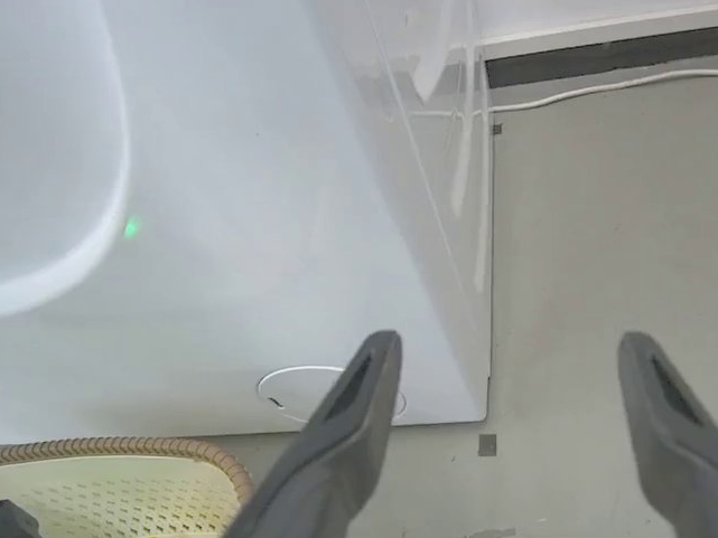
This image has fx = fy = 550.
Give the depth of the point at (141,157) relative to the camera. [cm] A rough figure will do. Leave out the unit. 27
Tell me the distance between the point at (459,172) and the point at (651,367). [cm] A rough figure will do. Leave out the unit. 37
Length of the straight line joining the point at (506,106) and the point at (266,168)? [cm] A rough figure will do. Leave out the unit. 58
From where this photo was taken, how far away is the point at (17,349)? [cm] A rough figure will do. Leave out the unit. 44
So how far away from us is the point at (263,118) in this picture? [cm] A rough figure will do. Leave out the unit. 24
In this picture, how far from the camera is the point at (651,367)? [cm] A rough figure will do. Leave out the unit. 9
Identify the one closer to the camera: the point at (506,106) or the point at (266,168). point at (266,168)
